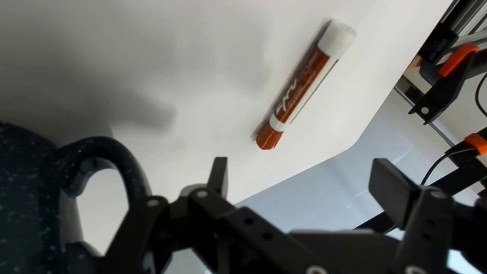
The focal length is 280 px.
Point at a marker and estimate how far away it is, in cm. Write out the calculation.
Pixel: (301, 91)
Edges: (263, 149), (346, 25)
Span in pixels = √((346 - 263)² + (149 - 25)²) = 149 px
True span ≈ 11.7 cm
Distance from the camera = focal length · true span / span in pixels = 280 · 11.7 / 149 = 22.0 cm
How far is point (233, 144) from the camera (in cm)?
23.8
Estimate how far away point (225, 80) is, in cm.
17.1
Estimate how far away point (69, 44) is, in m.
0.113
